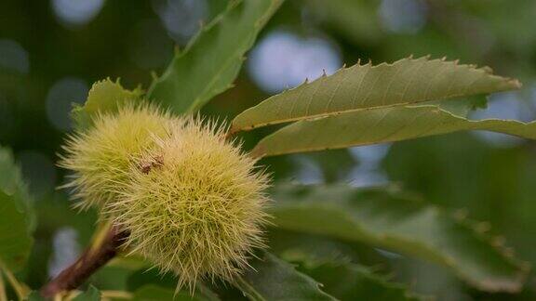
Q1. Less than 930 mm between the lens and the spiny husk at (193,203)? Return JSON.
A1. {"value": true}

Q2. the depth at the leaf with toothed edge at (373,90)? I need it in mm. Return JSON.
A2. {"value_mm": 424}

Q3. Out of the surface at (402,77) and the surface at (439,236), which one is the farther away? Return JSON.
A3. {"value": "surface at (439,236)"}

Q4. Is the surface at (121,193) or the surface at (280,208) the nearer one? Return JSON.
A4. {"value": "surface at (121,193)"}

